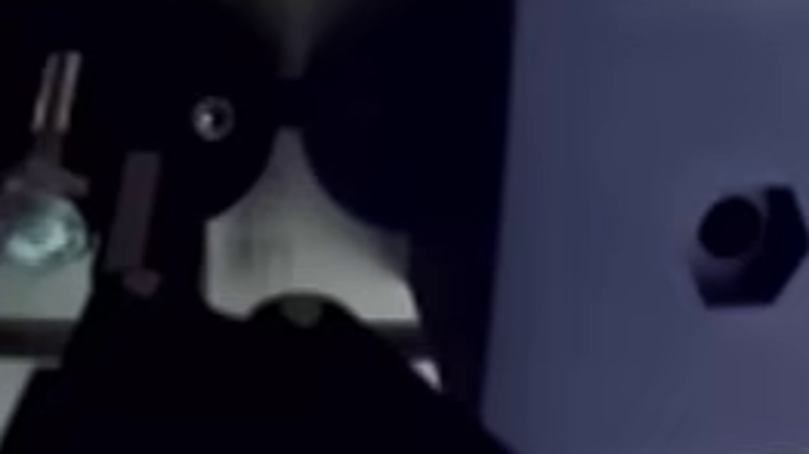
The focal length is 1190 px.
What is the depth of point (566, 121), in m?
0.148
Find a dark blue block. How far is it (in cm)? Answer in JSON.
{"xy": [696, 78], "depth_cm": 14.7}
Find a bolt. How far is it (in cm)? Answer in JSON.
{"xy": [35, 227], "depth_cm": 16.7}
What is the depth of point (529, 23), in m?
0.145
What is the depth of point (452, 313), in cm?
18.2
